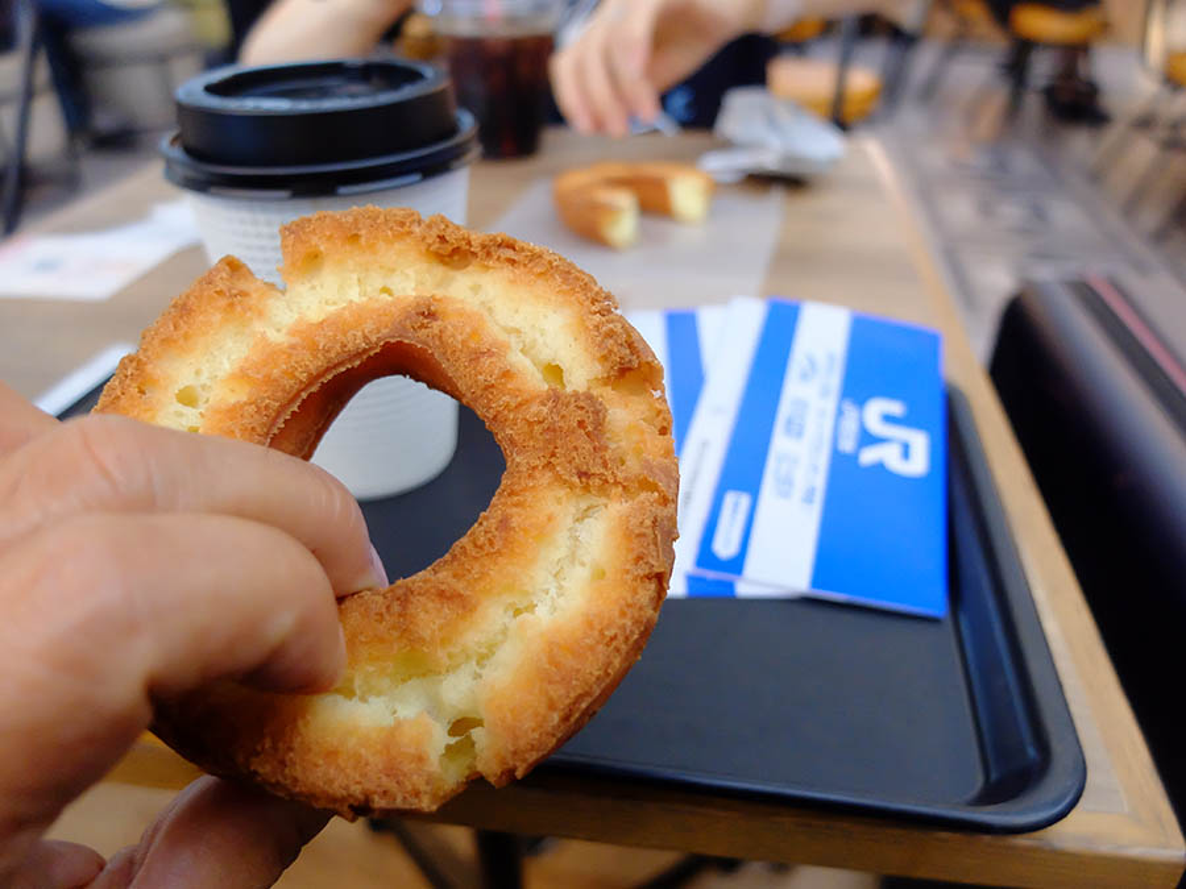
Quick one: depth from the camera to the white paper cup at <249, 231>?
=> 26.3 cm.
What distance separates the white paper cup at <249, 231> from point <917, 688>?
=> 19.7 cm.
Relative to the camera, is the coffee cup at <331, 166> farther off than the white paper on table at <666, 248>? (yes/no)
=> No.
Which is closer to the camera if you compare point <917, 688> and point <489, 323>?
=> Point <489, 323>.
